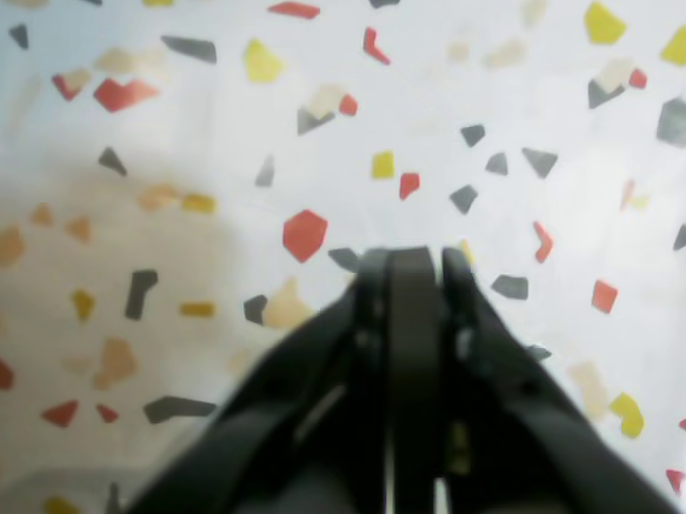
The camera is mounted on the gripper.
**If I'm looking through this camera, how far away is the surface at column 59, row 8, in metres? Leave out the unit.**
0.202

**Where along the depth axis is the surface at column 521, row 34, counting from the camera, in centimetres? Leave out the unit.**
19.3

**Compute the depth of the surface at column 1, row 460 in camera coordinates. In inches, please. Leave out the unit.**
7.3

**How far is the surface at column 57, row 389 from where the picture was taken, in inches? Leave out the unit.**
7.5

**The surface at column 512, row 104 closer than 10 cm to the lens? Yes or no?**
No.

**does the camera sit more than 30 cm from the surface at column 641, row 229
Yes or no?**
No.

